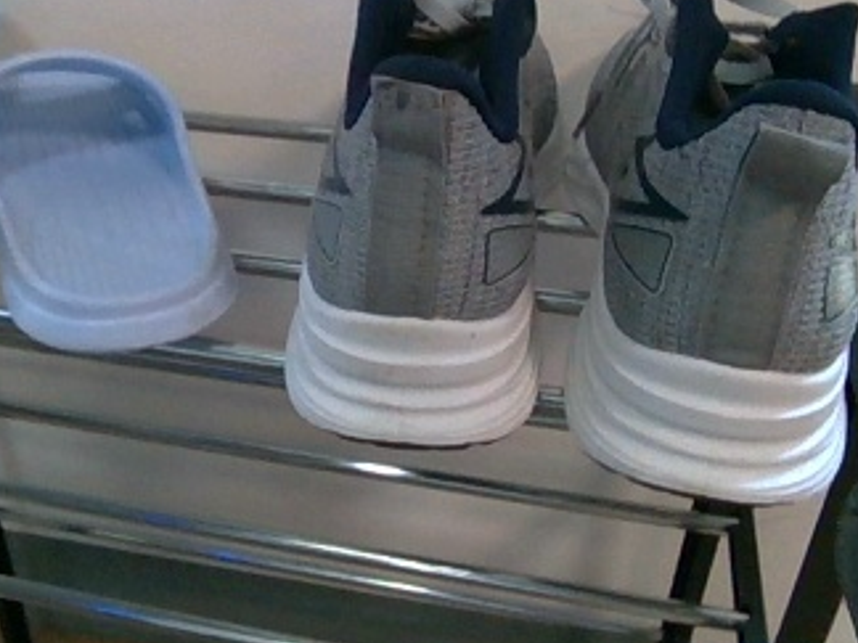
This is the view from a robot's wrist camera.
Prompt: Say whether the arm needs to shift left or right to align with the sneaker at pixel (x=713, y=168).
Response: Right, I think.

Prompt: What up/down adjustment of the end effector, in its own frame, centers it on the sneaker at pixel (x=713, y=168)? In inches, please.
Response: Move 1.7 in down.

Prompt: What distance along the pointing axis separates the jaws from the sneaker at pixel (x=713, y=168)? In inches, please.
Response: 6.9 in.

